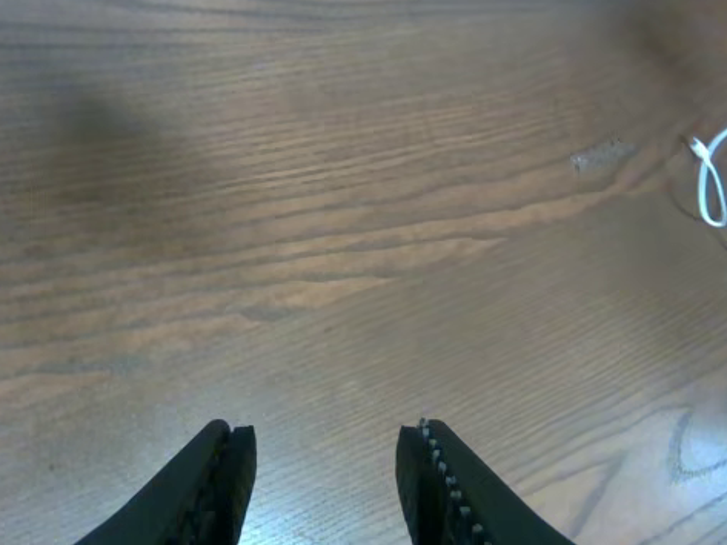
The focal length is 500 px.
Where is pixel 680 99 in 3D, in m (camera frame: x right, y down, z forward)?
(0.316, -0.174, 0.519)

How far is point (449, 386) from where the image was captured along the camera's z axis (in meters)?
0.340

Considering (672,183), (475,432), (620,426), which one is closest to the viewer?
(475,432)

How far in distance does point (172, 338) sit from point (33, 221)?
99mm

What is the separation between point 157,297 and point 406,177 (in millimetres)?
191

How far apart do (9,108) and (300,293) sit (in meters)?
0.198

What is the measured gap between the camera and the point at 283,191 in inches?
12.75

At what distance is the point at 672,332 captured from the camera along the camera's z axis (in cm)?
43.7

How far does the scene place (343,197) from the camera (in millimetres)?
340

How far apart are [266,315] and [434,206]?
0.149 meters

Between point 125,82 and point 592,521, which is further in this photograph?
point 592,521

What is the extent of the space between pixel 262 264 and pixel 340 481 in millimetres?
138

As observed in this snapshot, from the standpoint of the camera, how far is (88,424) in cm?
24.9

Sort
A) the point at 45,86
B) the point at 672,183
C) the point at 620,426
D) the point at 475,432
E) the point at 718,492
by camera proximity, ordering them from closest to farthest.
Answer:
the point at 45,86 → the point at 475,432 → the point at 620,426 → the point at 718,492 → the point at 672,183

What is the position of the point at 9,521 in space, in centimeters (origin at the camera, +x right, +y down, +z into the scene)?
(-17.0, 12.0, 22.7)

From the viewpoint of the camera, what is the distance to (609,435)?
15.17 inches

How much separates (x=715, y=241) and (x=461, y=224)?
28.1 cm

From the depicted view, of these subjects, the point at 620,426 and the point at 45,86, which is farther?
the point at 620,426

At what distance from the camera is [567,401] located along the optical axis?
0.377 meters

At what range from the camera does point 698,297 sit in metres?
0.460

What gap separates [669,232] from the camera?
0.465 metres

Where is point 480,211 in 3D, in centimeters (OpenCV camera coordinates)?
(8.7, -4.6, 38.5)

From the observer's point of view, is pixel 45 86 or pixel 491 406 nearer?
pixel 45 86
